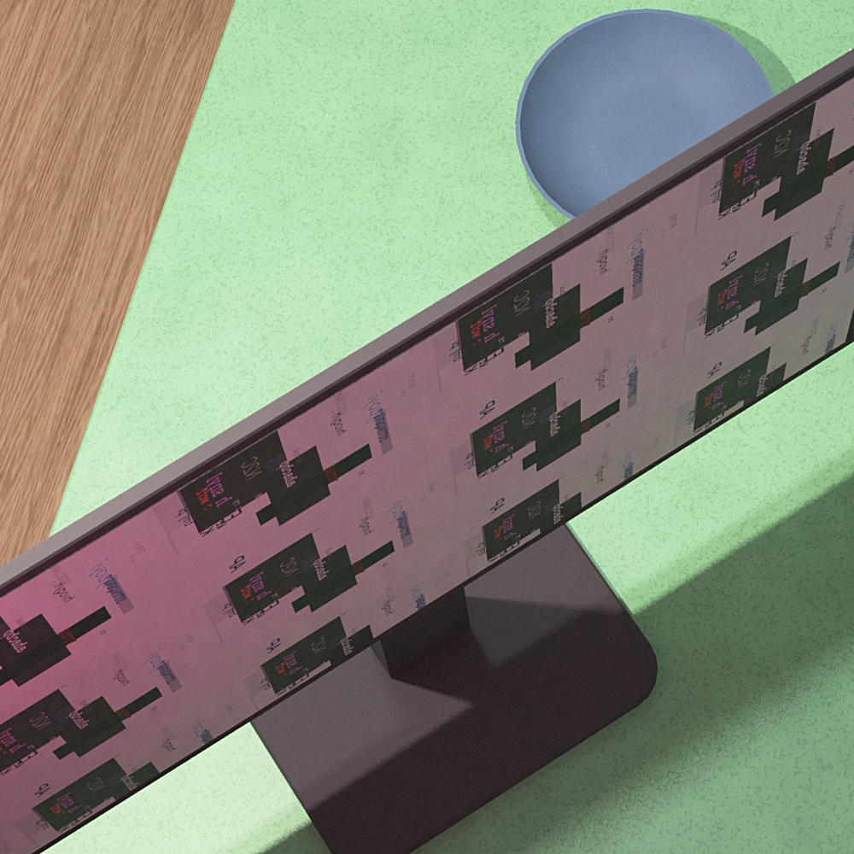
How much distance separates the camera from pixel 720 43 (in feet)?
4.95

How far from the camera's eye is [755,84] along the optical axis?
1496 mm

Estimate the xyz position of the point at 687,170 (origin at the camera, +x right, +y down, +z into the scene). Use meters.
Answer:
(0.107, -0.106, 0.983)

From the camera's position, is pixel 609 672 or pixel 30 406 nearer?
pixel 609 672

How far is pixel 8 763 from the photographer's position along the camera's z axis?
1.11m

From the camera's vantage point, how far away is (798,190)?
107.6 cm

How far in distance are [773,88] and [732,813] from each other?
46.9 centimetres

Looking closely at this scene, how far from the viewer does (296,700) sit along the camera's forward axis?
1.39 metres

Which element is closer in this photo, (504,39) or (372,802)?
(372,802)

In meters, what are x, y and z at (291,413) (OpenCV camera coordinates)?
(-0.054, -0.005, 0.957)

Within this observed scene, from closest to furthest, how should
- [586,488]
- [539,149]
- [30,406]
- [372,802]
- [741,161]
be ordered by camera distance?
[741,161] < [586,488] < [372,802] < [539,149] < [30,406]

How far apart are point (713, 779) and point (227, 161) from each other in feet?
1.64

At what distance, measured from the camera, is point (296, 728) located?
1.38 metres

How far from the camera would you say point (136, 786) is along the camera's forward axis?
1246 mm

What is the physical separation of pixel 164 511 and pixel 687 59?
675mm

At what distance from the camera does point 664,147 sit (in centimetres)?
151.0

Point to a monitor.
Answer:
(430, 511)

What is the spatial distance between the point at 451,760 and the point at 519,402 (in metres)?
0.34
